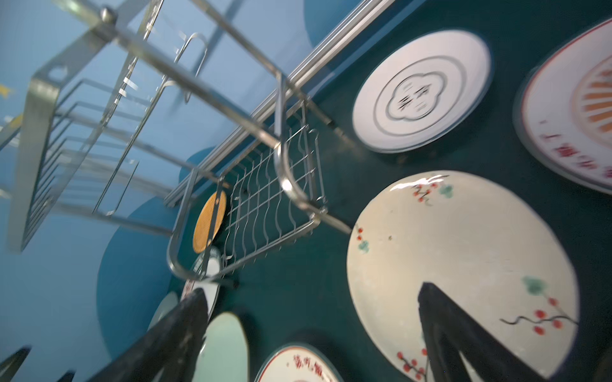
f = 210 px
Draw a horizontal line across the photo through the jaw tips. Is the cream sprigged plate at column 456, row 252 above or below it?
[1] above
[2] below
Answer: [1] above
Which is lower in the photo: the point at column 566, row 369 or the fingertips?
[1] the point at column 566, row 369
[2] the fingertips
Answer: [1] the point at column 566, row 369
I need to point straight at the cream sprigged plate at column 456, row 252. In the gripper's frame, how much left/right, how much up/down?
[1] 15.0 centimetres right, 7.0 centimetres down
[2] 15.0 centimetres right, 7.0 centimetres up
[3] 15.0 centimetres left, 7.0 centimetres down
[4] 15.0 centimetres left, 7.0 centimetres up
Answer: [1] 15.0 centimetres right, 7.0 centimetres down
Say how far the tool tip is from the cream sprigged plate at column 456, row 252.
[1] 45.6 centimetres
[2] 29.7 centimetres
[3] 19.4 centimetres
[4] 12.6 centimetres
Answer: [3] 19.4 centimetres
